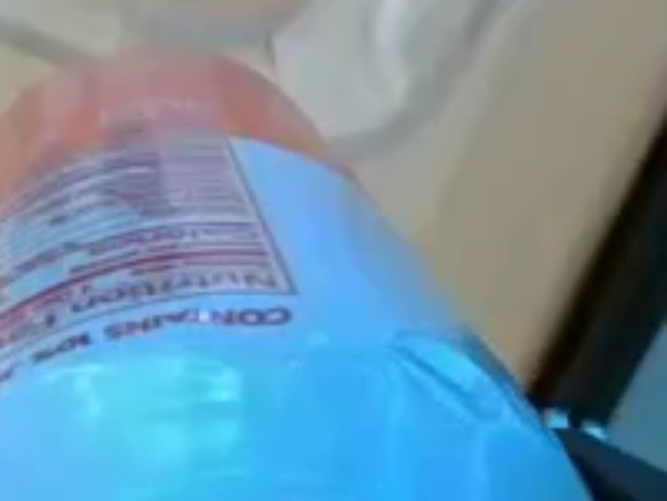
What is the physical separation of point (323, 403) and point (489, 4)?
9.16 inches

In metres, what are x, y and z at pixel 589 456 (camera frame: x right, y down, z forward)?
(0.022, 0.018, 0.102)

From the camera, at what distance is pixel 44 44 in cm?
27.8

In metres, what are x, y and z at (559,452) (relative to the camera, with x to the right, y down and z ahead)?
(0.018, 0.017, 0.094)

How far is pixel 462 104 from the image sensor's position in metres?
0.31

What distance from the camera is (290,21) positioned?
29.1 cm

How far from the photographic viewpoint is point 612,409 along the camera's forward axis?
0.34 metres

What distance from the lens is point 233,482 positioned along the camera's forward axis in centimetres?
7.7

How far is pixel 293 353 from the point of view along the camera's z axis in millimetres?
88

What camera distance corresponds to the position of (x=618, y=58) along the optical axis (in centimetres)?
31.3

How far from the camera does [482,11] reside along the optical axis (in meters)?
0.30

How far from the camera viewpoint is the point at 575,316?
0.33 meters

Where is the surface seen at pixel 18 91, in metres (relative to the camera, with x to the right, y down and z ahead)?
(-0.084, -0.043, 0.279)
